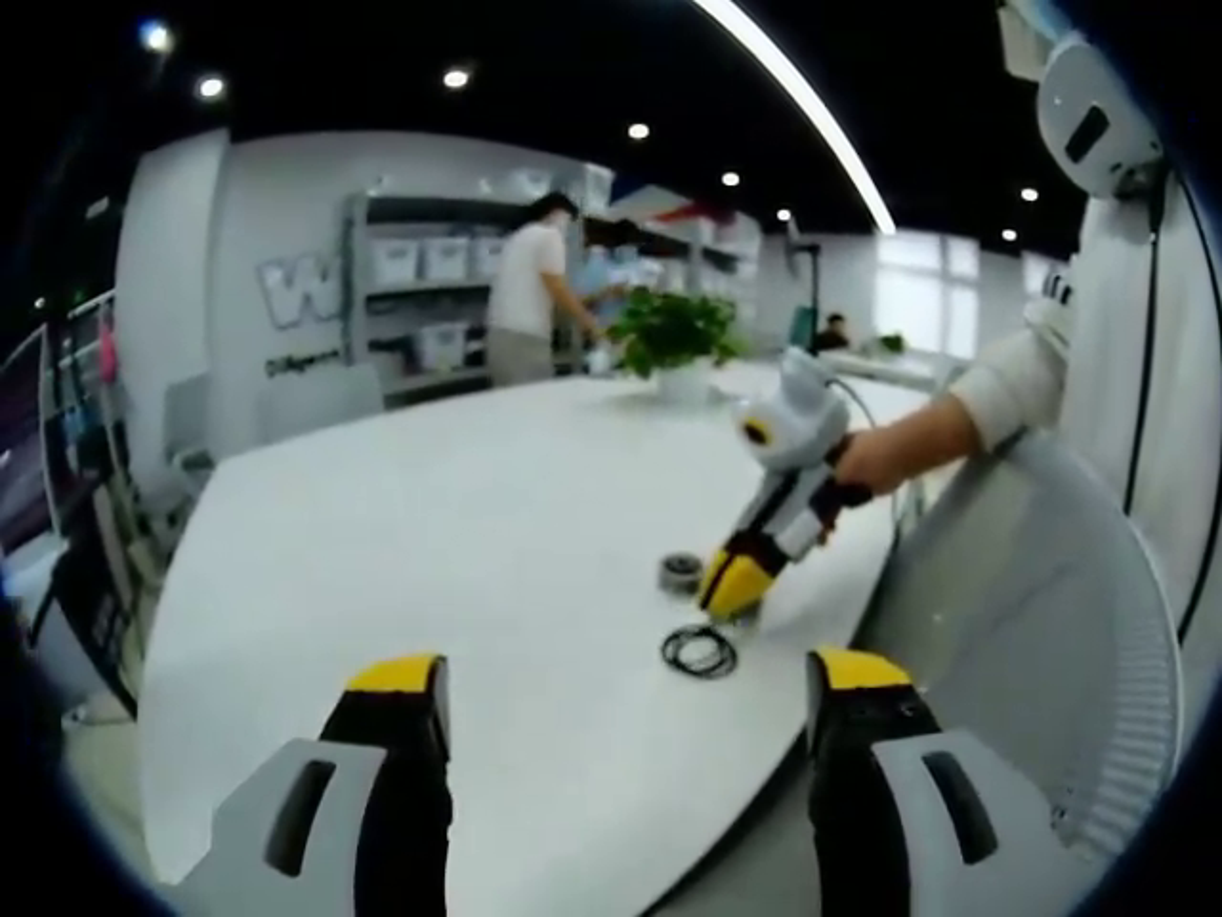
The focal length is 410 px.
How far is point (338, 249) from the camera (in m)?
1.861
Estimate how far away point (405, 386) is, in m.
2.030
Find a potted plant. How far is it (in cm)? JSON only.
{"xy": [676, 335], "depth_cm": 92.6}
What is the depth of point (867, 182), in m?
2.522
